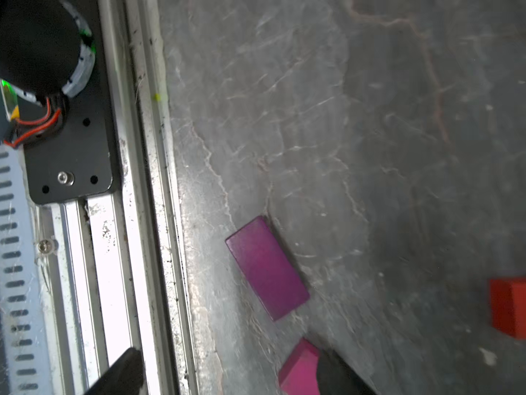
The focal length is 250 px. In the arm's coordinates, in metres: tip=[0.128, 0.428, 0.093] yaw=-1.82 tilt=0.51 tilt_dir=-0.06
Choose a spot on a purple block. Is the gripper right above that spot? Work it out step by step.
Purple block: pixel (271, 275)
Where the gripper would land: (249, 299)
Error right in the picture: about 0.015 m
Error up in the picture: about 0.018 m
Picture right, in the arm's axes = (cos(yaw), sin(yaw)) = (cos(-1.82), sin(-1.82)) = (-0.247, -0.969)
Picture up, in the arm's axes = (-sin(yaw), cos(yaw)) = (0.969, -0.247)
Move = error right * picture right + error up * picture up = 0.015 * (-0.247, -0.969) + 0.018 * (0.969, -0.247) = (0.014, -0.019) m
Goal = tip + move = (0.128, 0.428) + (0.014, -0.019) = (0.142, 0.409) m
Length of the move = sqrt(0.014^2 + (-0.019)^2) = 0.024 m
Lined up (within 0.02 m)? 0.024 >= 0.02, so no
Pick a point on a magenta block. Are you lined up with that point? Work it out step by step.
Magenta block: pixel (298, 372)
Where the gripper would land: (249, 299)
Error right in the picture: about 0.032 m
Error up in the picture: about -0.038 m
Picture right, in the arm's axes = (cos(yaw), sin(yaw)) = (cos(-1.82), sin(-1.82)) = (-0.247, -0.969)
Picture up, in the arm's axes = (-sin(yaw), cos(yaw)) = (0.969, -0.247)
Move = error right * picture right + error up * picture up = 0.032 * (-0.247, -0.969) + (-0.038) * (0.969, -0.247) = (-0.045, -0.022) m
Goal = tip + move = (0.128, 0.428) + (-0.045, -0.022) = (0.083, 0.406) m
Length of the move = sqrt((-0.045)^2 + (-0.022)^2) = 0.050 m
Lined up (within 0.02 m)? 0.050 >= 0.02, so no
